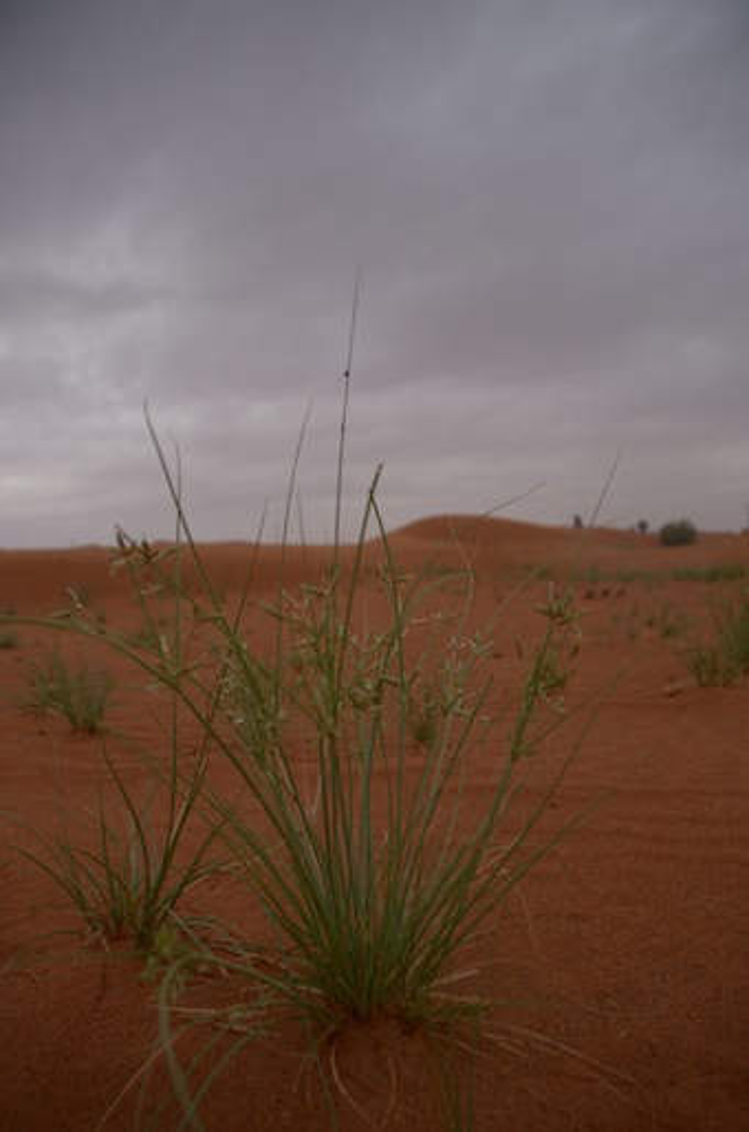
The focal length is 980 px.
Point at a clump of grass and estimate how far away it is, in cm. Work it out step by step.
Pixel: (69, 690)
Edges: (27, 672), (109, 705)
Size in the image = √((109 − 27)² + (705 − 672)²) = 88 px
Actual size ≈ 20.0 cm
Distance from the camera = focal length × actual size ÷ size in the image = 980 × 20.0 ÷ 88 = 222.7 cm
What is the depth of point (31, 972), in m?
1.216
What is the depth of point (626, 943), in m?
1.261
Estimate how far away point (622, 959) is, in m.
1.233
